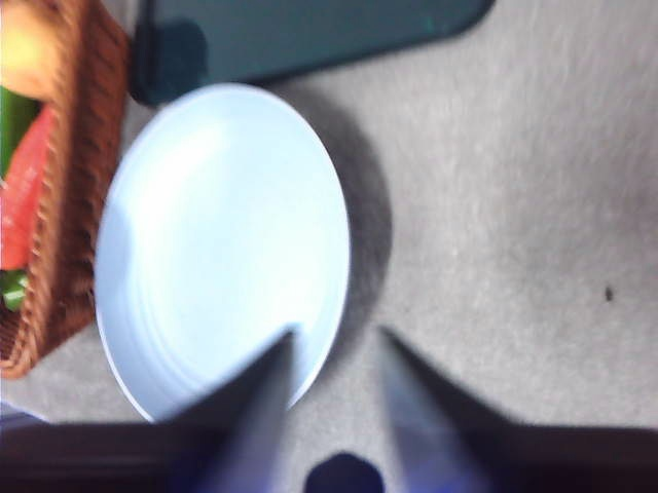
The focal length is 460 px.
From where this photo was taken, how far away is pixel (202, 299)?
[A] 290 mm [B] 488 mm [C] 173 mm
A

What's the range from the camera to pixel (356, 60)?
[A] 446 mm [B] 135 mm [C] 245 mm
C

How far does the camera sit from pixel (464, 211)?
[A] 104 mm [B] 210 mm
B

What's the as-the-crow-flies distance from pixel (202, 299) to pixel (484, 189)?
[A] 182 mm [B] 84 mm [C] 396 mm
A

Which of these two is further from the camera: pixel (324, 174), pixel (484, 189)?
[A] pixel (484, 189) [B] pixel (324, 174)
B

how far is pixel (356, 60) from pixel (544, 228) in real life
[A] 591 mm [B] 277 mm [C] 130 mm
C

